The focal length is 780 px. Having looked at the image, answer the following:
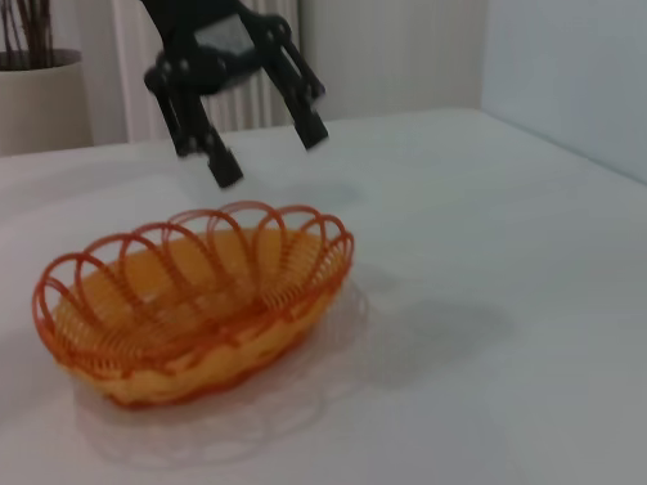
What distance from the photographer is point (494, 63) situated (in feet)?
2.776

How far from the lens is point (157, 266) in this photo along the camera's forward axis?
48.3 cm

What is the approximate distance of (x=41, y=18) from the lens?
2125 millimetres

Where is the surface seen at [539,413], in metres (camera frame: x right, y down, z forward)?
(0.105, 0.083, 0.378)

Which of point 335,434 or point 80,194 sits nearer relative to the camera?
point 335,434

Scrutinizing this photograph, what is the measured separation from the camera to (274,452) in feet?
1.178

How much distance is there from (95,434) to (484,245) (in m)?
0.295

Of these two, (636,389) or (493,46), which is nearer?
(636,389)

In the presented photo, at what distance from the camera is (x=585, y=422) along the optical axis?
1.218ft

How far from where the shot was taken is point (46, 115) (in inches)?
77.72

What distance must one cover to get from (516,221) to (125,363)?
0.326 meters

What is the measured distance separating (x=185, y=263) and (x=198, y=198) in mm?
154

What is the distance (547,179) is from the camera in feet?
2.191

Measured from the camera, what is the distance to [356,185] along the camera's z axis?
0.658 metres

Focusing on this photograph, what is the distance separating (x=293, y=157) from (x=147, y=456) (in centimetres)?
41.0

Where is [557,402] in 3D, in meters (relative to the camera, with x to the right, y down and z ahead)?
(0.116, 0.079, 0.386)

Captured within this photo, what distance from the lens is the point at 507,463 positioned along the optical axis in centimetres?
34.7

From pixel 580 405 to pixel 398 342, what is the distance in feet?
0.339

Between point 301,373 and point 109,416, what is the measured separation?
97 mm

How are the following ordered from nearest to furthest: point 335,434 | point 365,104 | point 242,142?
point 335,434
point 242,142
point 365,104

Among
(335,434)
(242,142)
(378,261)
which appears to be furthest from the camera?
(242,142)

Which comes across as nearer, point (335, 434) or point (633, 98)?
point (335, 434)

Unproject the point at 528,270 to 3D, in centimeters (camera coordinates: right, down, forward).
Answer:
(13.5, 1.9, 51.3)
